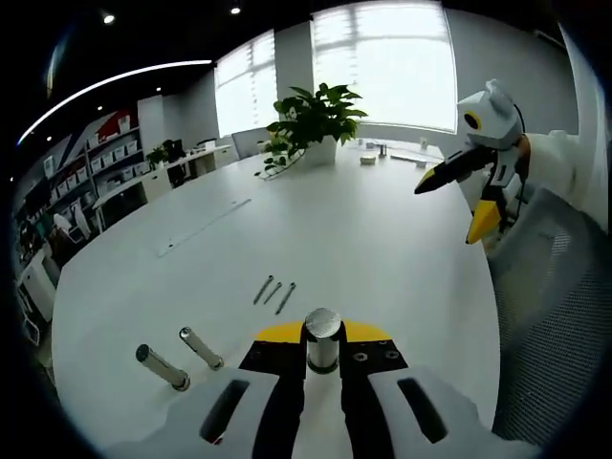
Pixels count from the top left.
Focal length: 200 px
1. Looking at this photo, what's the depth of the pin at (323,322)?
A: 31 cm B: 11 cm C: 18 cm D: 7 cm
B
2. Which is the far one, the point at (453,97) or the point at (409,210)?
A: the point at (409,210) B: the point at (453,97)
B
3. Can you tell if the point at (470,196) is more than 80 cm away from the camera?
A: No B: Yes
B
4. camera to the point at (298,279) distance pls
A: 27 cm B: 49 cm
A
